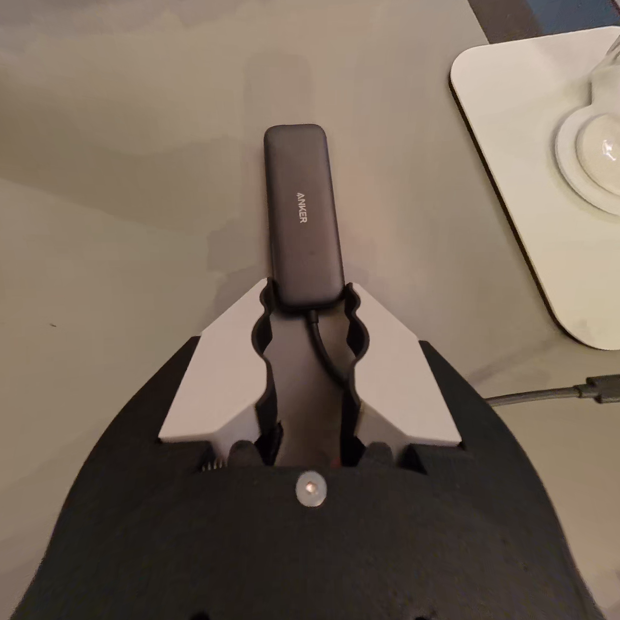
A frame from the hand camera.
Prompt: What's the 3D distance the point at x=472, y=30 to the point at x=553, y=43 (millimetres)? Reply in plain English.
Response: Straight-line distance, the point at x=472, y=30 to the point at x=553, y=43: 60 millimeters.

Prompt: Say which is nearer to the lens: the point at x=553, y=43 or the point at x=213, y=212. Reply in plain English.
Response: Of the point at x=553, y=43 and the point at x=213, y=212, the one in front from the camera's view is the point at x=213, y=212.

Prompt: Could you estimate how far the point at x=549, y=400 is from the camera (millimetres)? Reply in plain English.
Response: In this image, the depth of the point at x=549, y=400 is roughly 145 millimeters.

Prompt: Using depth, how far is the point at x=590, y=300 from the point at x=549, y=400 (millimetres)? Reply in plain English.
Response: The distance of the point at x=590, y=300 from the point at x=549, y=400 is about 66 millimeters.

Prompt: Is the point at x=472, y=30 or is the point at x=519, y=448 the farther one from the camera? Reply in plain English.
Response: Of the point at x=472, y=30 and the point at x=519, y=448, the one farther from the camera is the point at x=472, y=30.

